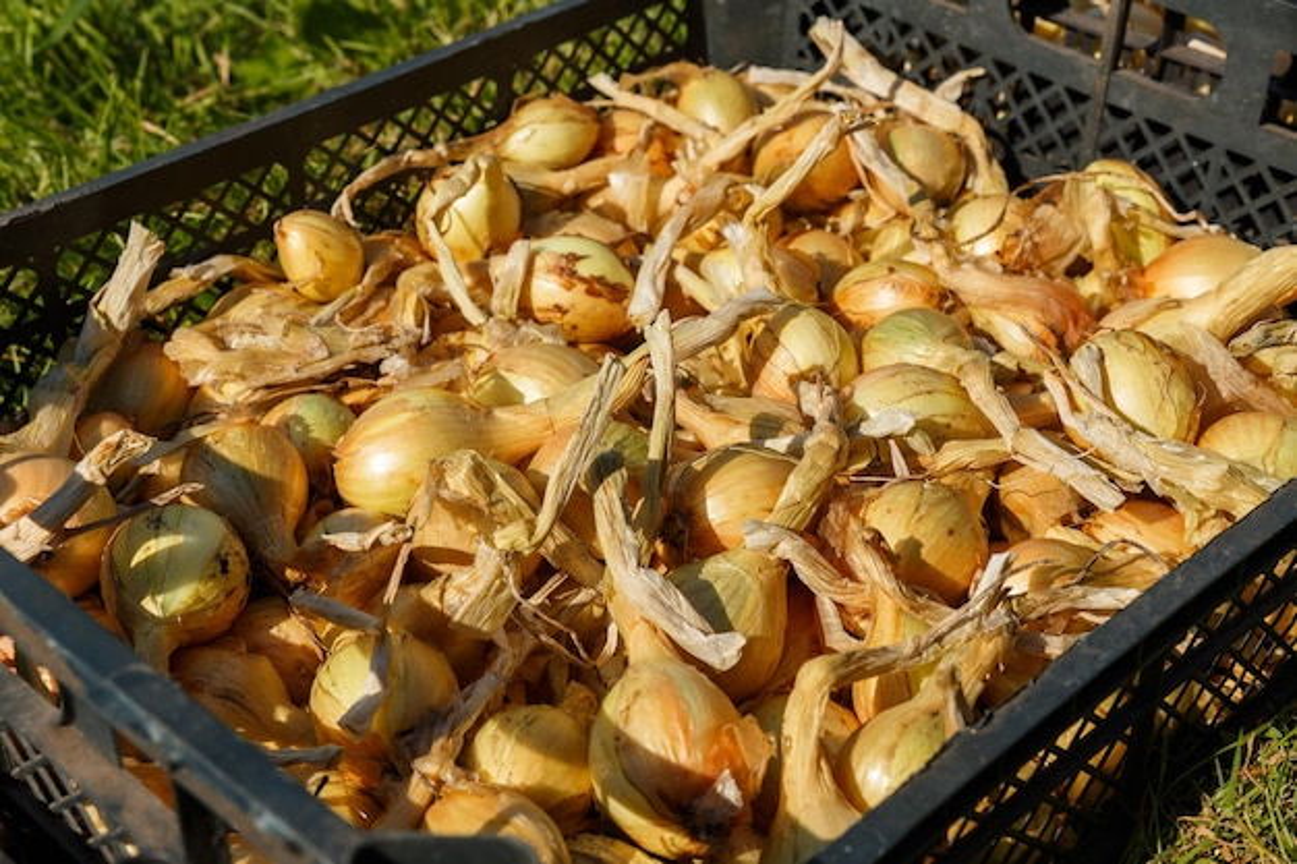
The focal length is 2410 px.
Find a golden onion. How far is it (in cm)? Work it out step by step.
Location: (175, 579)
Edges: (135, 651), (210, 510)
Size in the image = √((210 - 135)² + (651 - 510)²) = 160 px
Physical size ≈ 5.5 cm
Distance = focal length · physical size / size in the image = 2410 · 5.5 / 160 = 82.8 cm
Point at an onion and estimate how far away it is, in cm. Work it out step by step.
Location: (417, 442)
Edges: (334, 471), (523, 417)
Size in the image = √((523 - 334)² + (471 - 417)²) = 197 px
Physical size ≈ 7.2 cm
Distance = focal length · physical size / size in the image = 2410 · 7.2 / 197 = 88.1 cm
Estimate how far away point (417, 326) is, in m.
1.00
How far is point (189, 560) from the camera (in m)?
0.83
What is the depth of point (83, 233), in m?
0.99
